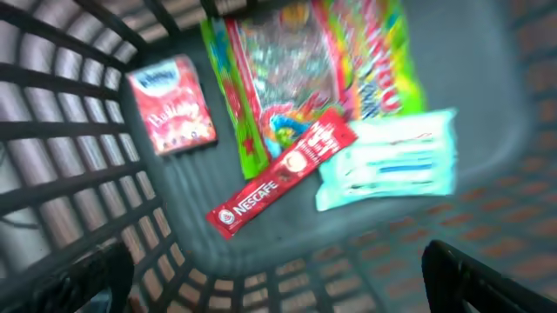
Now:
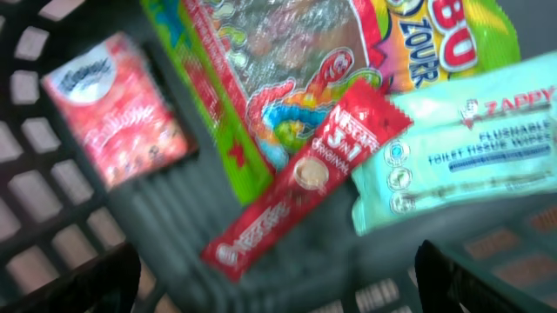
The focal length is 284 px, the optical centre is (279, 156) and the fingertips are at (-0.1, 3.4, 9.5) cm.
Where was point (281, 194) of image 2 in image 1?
[273, 174]
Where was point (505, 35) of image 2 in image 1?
[417, 96]
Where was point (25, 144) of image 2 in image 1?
[108, 117]
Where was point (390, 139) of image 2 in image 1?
[345, 146]
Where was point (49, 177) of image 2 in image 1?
[118, 141]
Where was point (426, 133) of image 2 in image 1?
[367, 147]
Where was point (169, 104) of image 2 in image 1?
[207, 106]
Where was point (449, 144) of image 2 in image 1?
[380, 156]
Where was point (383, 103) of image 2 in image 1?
[343, 125]
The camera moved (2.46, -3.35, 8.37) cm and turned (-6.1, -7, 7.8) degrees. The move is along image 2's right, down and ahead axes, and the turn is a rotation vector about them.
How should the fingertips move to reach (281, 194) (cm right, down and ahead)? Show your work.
Match in image 1: (273, 174)
Lens distortion: small
Corrected for the turn = (273, 174) rotated by (6.1, 7, -7.8) degrees = (308, 142)
Shift in y = 142 - 194 = -52 px
Pixels from centre = 142 - 156 = -14 px
Depth = (focal length * move down - pixels from centre * move ahead) / shift = (284 * (-3.35) - (-14) * 8.37) / (-52) = (-951.4 - (-117.18)) / (-52) = -834.22 / (-52) = 16.0 cm
Right of the camera = (x - centre x) * depth / focal length = (281 - 279) * 16.0 / 284 = 0.1 cm
Down from the camera = (y - centre y) * depth / focal length = (194 - 156) * 16.0 / 284 = 2.1 cm
From the fingertips = (right, down, depth) - fingertips = (0.1, 2.1, 16.0) - (-0.1, 3.4, 9.5) = (0.2, -1.3, 6.5) cm
Would the fingertips close on that exact spot? no
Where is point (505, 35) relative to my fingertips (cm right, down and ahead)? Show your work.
Match in image 1: (417, 96)
Lens distortion: small
Corrected for the turn = (417, 96) rotated by (6.1, 7, -7.8) degrees = (456, 35)
Shift in x = 456 - 505 = -49 px
Pixels from centre = 456 - 279 = 177 px
Depth = (focal length * move right - pixels from centre * move ahead) / shift = (284 * 2.46 - 177 * 8.37) / (-49) = (698.64 - 1481.49) / (-49) = -782.85 / (-49) = 16.0 cm
Right of the camera ≈ 13.0 cm
Down from the camera ≈ -6.9 cm
From the fingertips = (right, down, depth) - fingertips = (13.0, -6.9, 16.0) - (-0.1, 3.4, 9.5) = (13.1, -10.3, 6.5) cm
Would the fingertips close on that exact spot? no
